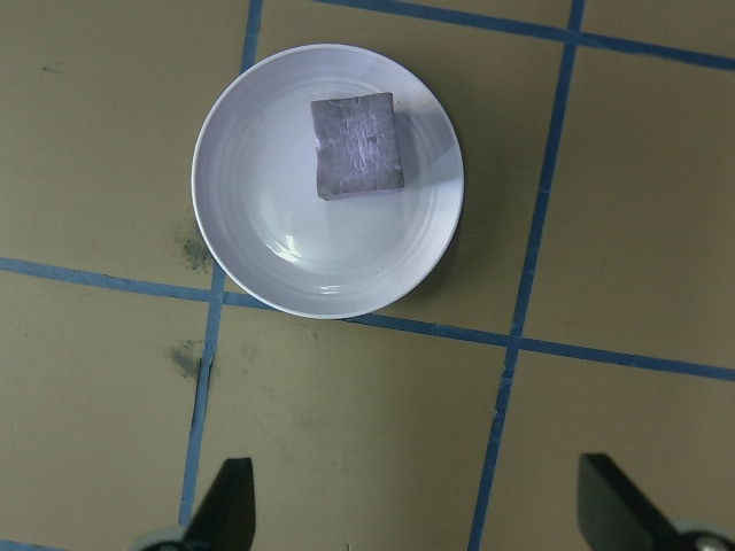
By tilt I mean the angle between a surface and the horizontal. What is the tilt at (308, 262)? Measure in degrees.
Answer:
8°.
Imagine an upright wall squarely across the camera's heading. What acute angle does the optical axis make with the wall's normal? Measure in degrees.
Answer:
84°.
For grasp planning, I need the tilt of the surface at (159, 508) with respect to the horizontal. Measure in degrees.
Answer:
0°.
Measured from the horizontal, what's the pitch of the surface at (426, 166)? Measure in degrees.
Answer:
19°.
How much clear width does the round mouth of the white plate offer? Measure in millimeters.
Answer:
189 mm.
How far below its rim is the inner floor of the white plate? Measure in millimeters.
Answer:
23 mm.
